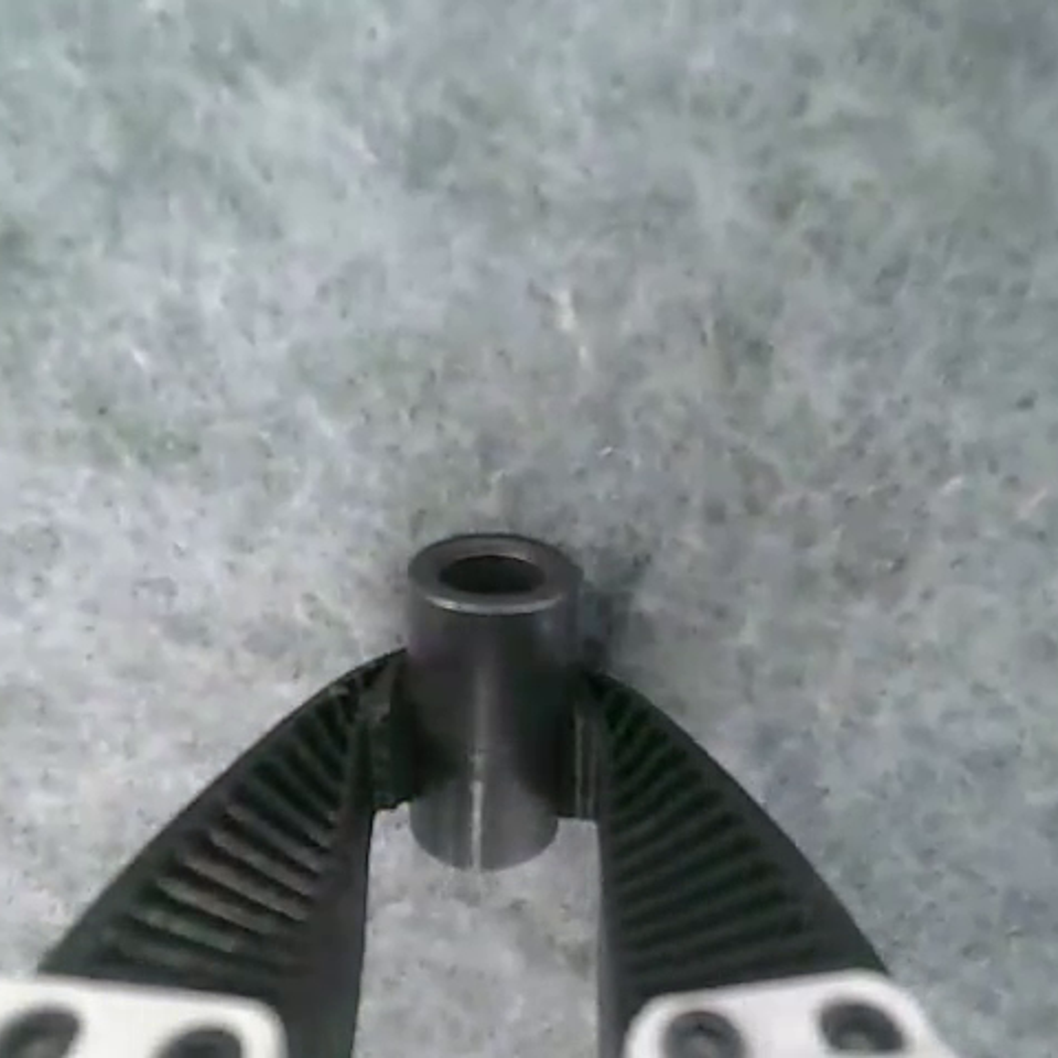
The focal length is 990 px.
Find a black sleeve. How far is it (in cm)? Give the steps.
Location: (492, 640)
Endpoints: (494, 534), (494, 869)
Apparent size = 869 - 534 = 335 px
Actual size ~ 3.9 cm
Depth = focal length * actual size / apparent size = 990 * 3.9 / 335 = 11.5 cm
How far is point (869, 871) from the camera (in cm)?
13.4
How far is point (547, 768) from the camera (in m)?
0.115
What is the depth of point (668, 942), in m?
0.085
